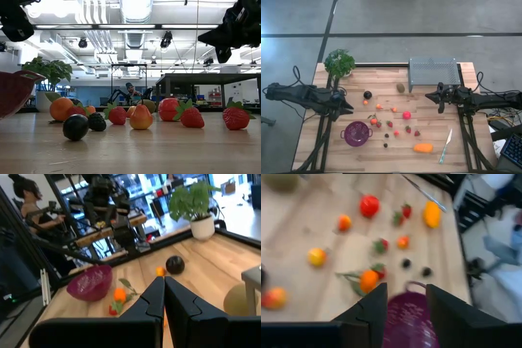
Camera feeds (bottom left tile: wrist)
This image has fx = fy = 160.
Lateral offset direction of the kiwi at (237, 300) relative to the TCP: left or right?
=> Hmm, right.
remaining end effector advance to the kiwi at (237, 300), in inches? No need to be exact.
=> Close to 6 inches.
